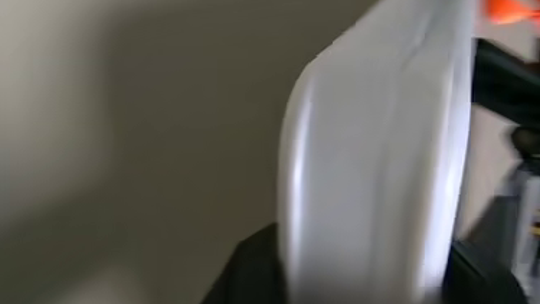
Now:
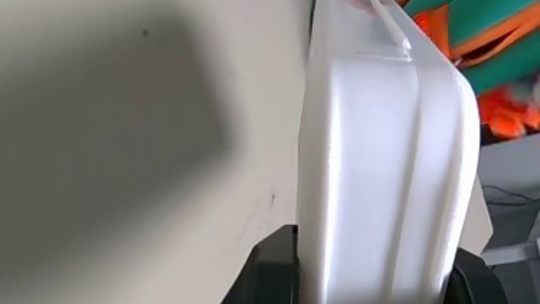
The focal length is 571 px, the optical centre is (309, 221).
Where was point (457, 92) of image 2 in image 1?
moved
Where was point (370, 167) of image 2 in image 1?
moved
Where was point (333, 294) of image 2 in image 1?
moved
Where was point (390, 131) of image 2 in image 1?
moved
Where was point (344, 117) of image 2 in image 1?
moved
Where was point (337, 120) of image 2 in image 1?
moved
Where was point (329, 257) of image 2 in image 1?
moved
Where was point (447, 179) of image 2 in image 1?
moved
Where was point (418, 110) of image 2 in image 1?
moved
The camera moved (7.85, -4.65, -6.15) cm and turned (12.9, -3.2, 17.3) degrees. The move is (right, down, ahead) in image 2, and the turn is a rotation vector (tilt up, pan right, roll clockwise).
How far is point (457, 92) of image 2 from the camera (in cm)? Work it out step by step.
Match in image 1: it moved, so can't triangulate
Depth by eye ≈ 9.2 cm
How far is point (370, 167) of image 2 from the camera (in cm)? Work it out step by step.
Match in image 1: it moved, so can't triangulate
Depth by eye ≈ 9.5 cm
